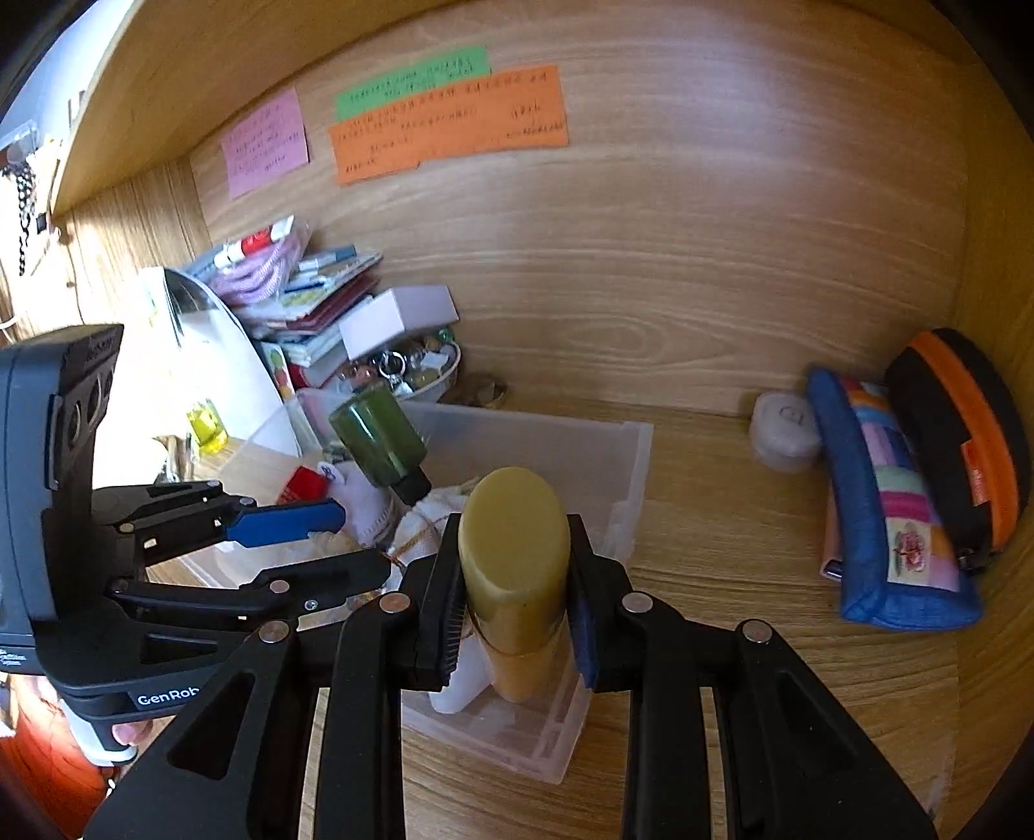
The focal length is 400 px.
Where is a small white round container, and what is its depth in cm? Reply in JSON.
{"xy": [786, 424], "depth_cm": 24.0}
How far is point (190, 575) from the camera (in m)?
0.23
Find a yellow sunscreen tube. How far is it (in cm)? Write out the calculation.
Position in the image: (514, 576)
Edges: (465, 586), (567, 582)
Size in the image = sqrt((567 - 465)^2 + (586 - 582)^2) = 102 px
Actual size ≈ 2.4 cm
Depth = focal length * actual size / size in the image = 400 * 2.4 / 102 = 9.4 cm
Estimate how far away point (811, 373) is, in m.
0.24
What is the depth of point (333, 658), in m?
0.06
